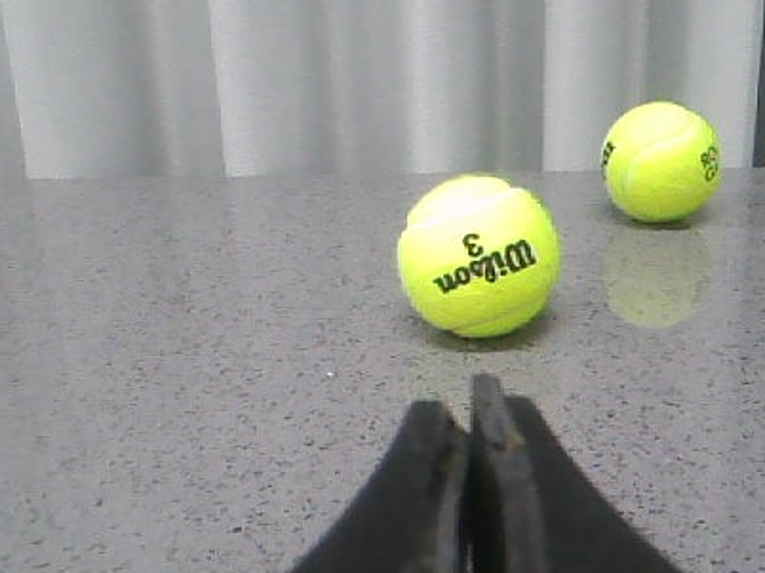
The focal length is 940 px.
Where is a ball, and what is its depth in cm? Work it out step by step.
Pixel: (478, 256)
Edge pixels: (398, 256), (558, 256)
Apparent size = 558 - 398 = 160 px
Actual size ≈ 6.4 cm
Depth = focal length × actual size / apparent size = 940 × 6.4 / 160 = 37.6 cm
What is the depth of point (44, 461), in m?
0.309
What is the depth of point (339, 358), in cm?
37.3
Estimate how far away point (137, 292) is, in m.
0.448
